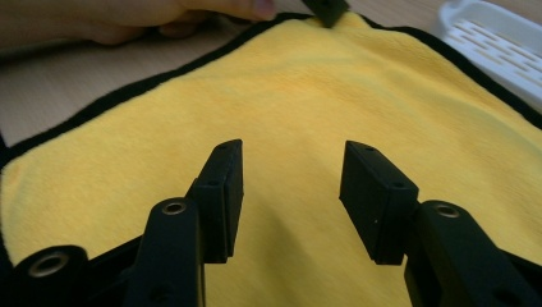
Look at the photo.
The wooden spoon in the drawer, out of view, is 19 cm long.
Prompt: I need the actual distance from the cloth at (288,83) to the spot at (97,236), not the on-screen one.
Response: Roughly 14.4 centimeters.

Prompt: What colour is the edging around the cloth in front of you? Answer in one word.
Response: Black

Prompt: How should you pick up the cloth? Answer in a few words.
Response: Pinch an edge and lift gently

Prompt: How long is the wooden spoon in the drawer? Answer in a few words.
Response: 19 cm

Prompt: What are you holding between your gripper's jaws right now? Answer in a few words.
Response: Nothing, the jaws are open

